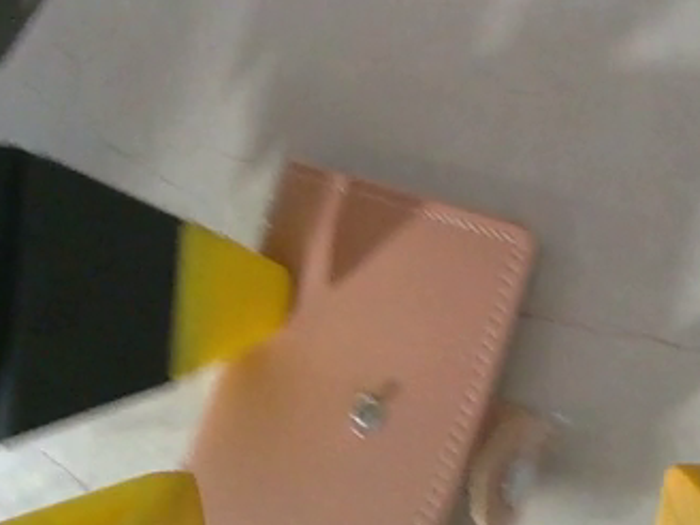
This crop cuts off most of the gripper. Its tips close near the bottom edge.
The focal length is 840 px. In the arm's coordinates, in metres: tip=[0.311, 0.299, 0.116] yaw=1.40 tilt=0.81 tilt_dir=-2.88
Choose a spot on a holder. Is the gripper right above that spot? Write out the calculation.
Holder: at (374, 432)
Where the gripper would land: (619, 468)
Error right in the picture ≈ -0.052 m
Error up in the picture ≈ 0.008 m
Picture right, in the arm's axes = (cos(yaw), sin(yaw)) = (cos(1.40), sin(1.40)) = (0.170, 0.985)
Picture up, in the arm's axes = (-sin(yaw), cos(yaw)) = (-0.985, 0.170)
Move = error right × picture right + error up × picture up = -0.052 × (0.170, 0.985) + 0.008 × (-0.985, 0.170) = (-0.017, -0.050) m
Target = tip + move = (0.311, 0.299) + (-0.017, -0.050) = (0.294, 0.249) m
Length of the move = √((-0.017)² + (-0.050)²) = 0.053 m
Lined up (within 0.02 m)? 0.053 ≥ 0.02, so no
